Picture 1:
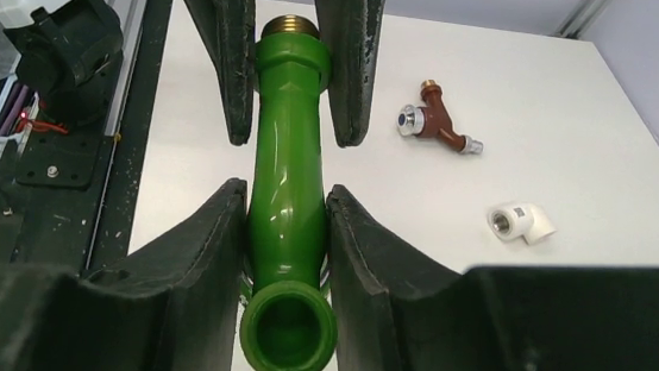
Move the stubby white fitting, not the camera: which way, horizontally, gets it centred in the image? left
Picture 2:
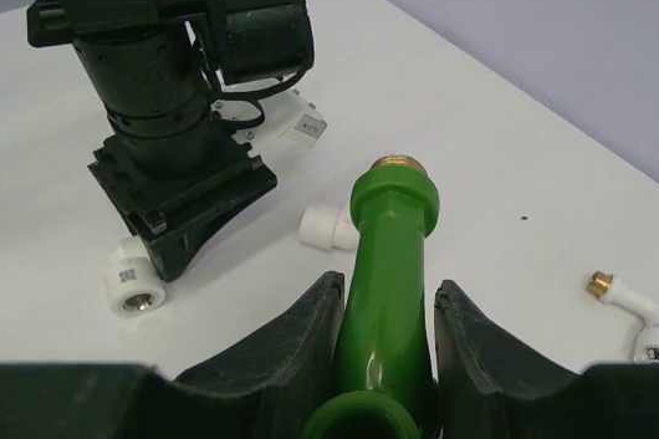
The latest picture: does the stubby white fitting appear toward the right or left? left
